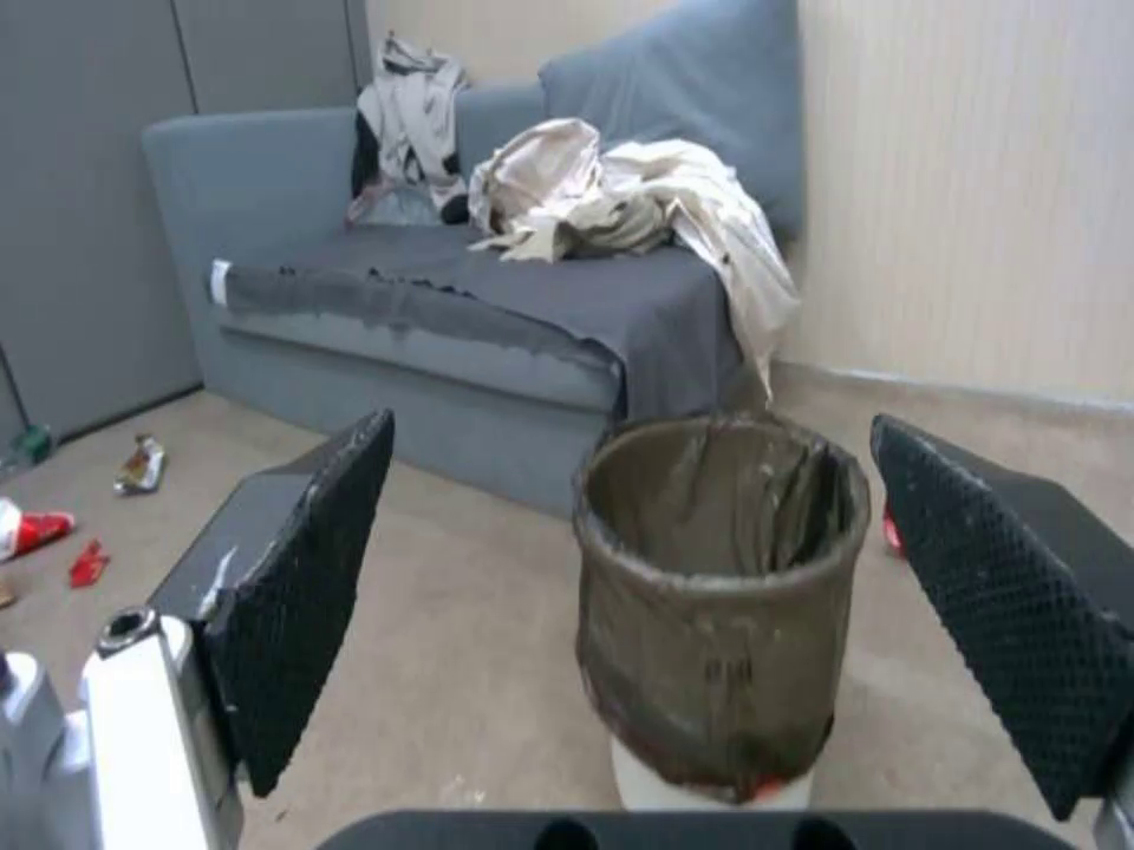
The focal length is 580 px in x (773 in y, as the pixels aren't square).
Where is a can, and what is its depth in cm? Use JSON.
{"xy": [718, 602], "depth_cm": 39.6}
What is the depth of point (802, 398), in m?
1.294
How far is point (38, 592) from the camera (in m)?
0.949
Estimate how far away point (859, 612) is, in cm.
75.8
